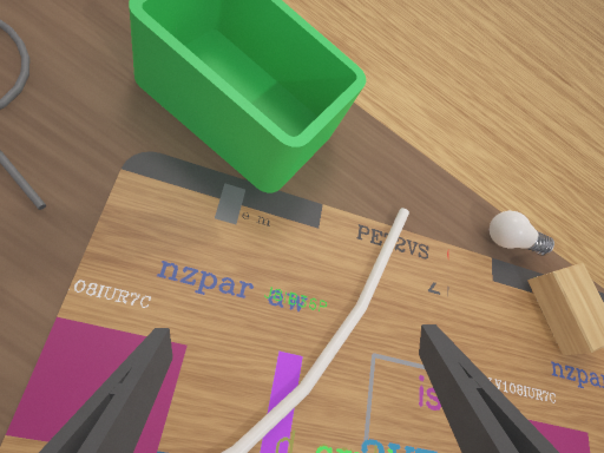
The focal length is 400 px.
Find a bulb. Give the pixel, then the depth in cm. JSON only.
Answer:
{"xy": [519, 234], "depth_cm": 25.4}

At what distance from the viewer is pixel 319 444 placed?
191 millimetres

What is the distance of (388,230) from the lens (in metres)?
0.249

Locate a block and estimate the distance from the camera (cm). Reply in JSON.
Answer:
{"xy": [571, 309], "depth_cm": 24.5}

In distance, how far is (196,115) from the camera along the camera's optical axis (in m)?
0.216

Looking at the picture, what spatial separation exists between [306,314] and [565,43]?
2.059 metres

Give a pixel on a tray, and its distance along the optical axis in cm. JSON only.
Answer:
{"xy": [256, 67], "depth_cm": 26.0}

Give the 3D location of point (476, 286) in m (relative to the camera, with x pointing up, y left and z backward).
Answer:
(-0.037, -0.110, -0.255)

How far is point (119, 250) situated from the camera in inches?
7.69

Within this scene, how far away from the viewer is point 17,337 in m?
0.170

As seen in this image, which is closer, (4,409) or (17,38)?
(4,409)

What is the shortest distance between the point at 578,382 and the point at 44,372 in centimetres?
29.4

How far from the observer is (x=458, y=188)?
0.282 metres

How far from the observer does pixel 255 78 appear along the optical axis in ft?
0.841

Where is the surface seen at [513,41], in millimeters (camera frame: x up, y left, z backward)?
(732, -839, -1604)

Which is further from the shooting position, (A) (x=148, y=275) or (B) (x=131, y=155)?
(B) (x=131, y=155)

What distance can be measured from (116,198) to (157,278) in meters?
0.047

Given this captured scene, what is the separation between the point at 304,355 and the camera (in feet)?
0.672

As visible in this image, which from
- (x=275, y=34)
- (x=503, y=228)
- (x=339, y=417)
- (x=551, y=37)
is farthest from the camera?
(x=551, y=37)

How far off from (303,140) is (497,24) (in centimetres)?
179.2
